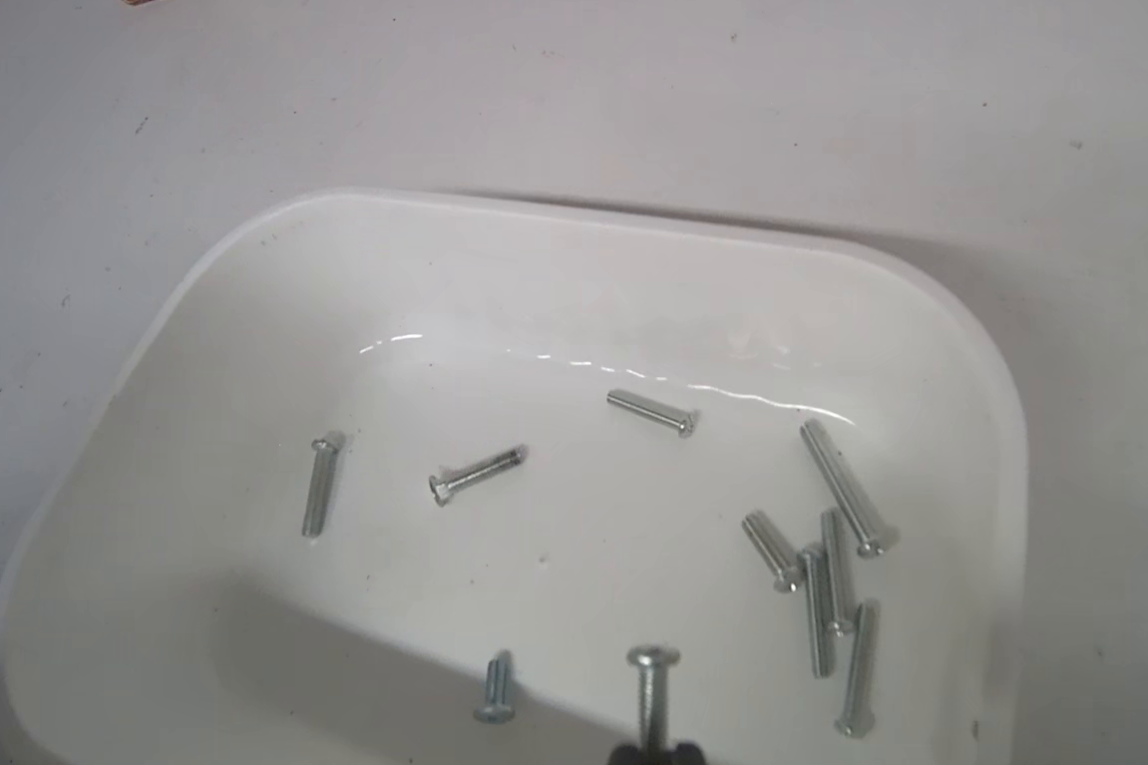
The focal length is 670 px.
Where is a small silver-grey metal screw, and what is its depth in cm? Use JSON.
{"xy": [443, 482], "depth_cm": 23.6}
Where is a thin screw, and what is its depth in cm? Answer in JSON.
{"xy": [330, 444], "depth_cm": 25.0}
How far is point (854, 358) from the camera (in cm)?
20.9
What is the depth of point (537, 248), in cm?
22.1
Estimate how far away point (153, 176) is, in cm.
35.5
